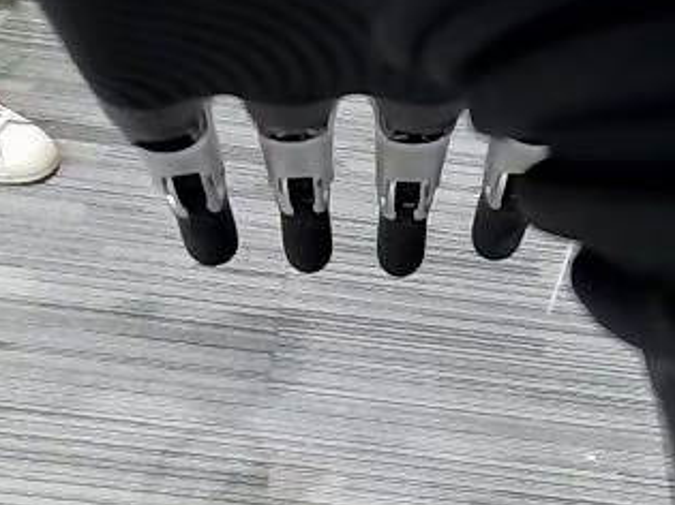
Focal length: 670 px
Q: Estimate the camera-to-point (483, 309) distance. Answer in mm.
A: 785
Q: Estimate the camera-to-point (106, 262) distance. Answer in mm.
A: 793
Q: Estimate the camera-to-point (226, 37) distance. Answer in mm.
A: 79
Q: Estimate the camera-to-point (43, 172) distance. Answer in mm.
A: 876
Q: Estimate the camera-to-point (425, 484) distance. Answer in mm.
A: 636
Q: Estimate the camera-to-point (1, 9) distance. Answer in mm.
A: 1122
